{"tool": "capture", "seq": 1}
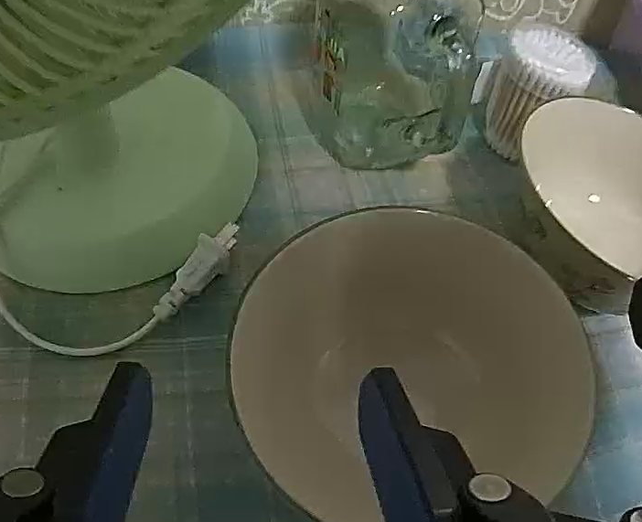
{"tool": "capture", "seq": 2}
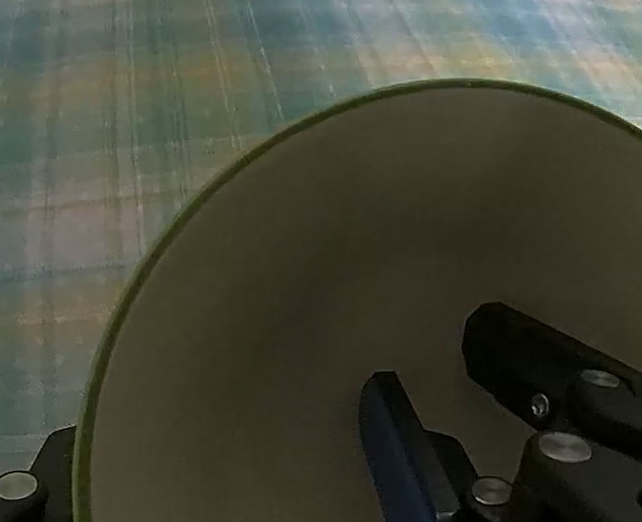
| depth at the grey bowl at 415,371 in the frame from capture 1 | 22.8 cm. |
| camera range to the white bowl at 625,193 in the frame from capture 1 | 28.6 cm. |
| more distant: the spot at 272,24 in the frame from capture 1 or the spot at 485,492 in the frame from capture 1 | The spot at 272,24 in the frame from capture 1. |
